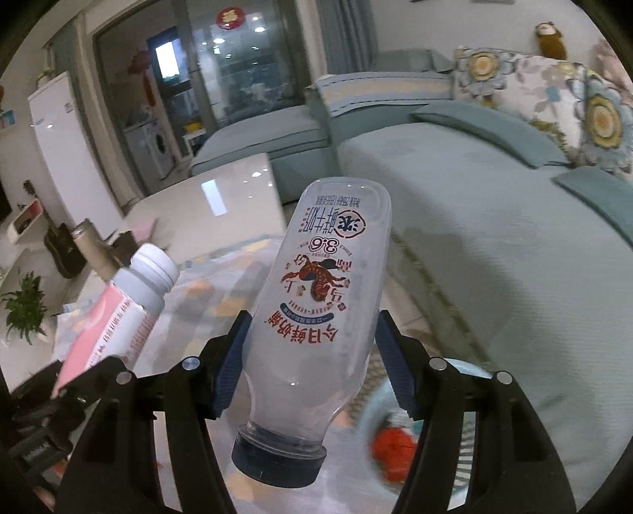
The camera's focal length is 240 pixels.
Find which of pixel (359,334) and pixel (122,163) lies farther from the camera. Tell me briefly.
The more distant is pixel (122,163).
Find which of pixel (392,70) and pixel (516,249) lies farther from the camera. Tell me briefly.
The more distant is pixel (392,70).
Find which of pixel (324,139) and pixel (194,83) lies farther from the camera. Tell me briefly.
The more distant is pixel (194,83).
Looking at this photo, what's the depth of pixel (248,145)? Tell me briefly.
About 1.010 m from the camera.
